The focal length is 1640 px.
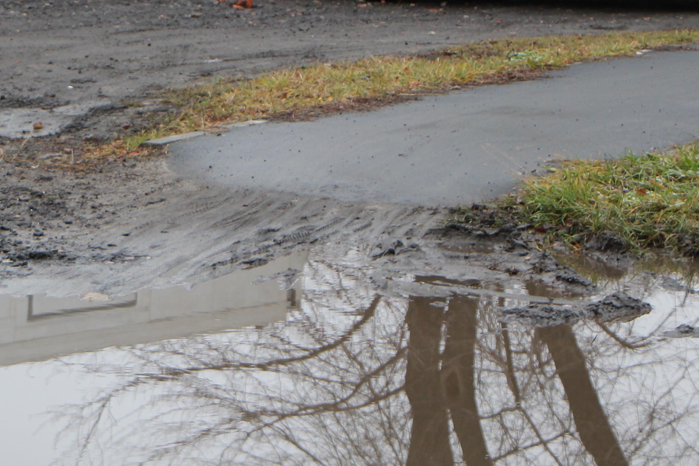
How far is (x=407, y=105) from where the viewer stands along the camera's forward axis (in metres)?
8.04

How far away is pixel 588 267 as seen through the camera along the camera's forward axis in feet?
19.3

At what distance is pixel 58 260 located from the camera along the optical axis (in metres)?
5.83

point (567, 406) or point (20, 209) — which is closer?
point (567, 406)

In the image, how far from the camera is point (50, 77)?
906 centimetres

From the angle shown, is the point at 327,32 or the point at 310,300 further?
the point at 327,32

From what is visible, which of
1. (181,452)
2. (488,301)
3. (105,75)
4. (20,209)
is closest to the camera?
(181,452)

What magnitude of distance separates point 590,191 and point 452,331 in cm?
138

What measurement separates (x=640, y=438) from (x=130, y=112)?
432 cm

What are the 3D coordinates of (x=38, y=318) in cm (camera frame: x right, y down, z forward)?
(-101, 28, 525)

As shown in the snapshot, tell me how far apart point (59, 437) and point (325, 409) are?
2.46 feet

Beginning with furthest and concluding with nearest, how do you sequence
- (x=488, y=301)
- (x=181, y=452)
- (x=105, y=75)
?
(x=105, y=75), (x=488, y=301), (x=181, y=452)

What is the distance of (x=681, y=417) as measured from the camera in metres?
4.61

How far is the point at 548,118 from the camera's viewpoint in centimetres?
768

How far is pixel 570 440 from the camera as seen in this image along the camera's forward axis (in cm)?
444

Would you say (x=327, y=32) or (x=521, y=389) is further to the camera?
(x=327, y=32)

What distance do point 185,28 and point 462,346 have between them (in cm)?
623

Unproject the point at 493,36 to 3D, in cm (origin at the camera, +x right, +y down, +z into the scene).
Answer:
(93, -128, 1072)

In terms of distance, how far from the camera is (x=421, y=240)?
608 cm

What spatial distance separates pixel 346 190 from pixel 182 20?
4.95 m

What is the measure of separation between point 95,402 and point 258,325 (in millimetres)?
803

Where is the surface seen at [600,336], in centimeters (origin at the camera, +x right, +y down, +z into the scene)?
(79, 33, 521)

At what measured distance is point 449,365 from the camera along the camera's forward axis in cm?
491
